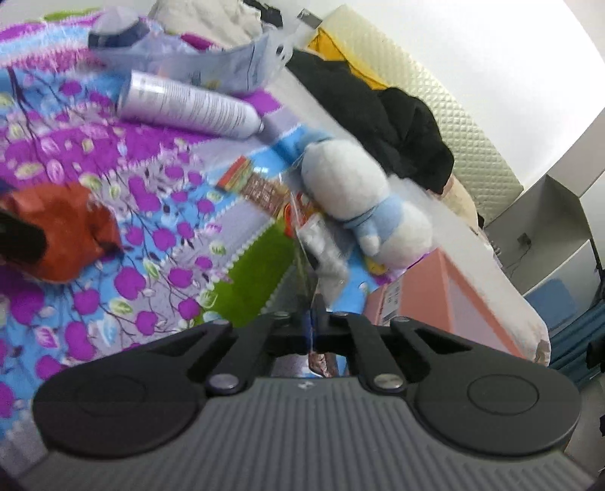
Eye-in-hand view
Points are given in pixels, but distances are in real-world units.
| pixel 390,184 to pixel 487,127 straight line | 150.5cm |
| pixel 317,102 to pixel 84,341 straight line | 65.6cm |
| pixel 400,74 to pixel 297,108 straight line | 137.7cm |
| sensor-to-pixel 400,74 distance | 148.9cm |
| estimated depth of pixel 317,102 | 62.8cm |
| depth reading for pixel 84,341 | 11.6cm |
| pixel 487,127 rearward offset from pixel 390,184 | 90.6cm |
